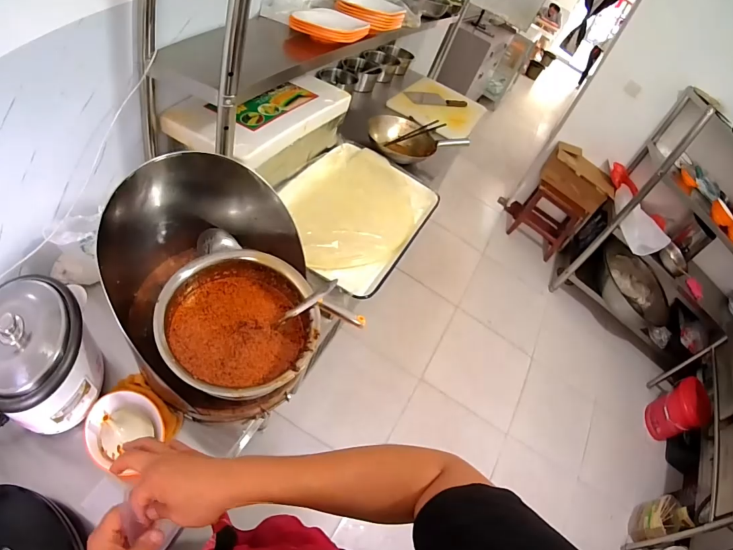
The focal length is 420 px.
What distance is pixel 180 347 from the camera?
623 mm

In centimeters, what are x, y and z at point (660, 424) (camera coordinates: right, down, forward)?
(188.4, 87.8, 200.7)

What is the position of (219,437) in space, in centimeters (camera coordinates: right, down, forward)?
(-29.6, 32.0, 74.6)

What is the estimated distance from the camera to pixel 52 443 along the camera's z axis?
24.37 inches

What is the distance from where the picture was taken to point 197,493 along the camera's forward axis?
1.062 feet

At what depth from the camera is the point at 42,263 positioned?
73.9 cm

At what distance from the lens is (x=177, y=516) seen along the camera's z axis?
31.6cm

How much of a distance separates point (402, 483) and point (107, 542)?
1.030ft

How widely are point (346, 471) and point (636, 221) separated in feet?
7.595

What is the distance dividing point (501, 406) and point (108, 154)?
1.901 meters

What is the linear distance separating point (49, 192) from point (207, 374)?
1.758ft

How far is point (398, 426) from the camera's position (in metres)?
1.615

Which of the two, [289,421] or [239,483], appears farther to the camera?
[289,421]

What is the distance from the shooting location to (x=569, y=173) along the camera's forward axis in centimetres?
224.5

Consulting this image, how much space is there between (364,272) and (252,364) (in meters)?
0.399

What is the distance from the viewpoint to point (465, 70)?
2.736 meters

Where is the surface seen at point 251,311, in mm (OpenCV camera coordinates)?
(-201, 62, 706)

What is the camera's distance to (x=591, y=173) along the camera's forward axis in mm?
2197

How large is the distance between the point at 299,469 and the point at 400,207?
0.888 m
